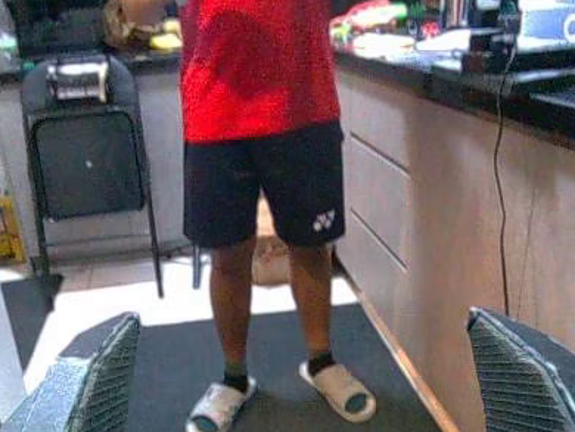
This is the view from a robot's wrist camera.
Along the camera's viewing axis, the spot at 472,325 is 4.5 inches out.
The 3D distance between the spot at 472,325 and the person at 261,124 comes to 42.1 inches.
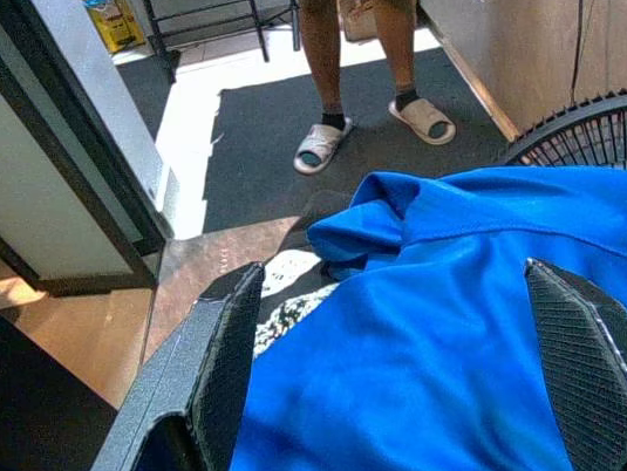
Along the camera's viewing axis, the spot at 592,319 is 3.2 inches out.
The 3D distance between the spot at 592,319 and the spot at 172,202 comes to 47.2 inches.
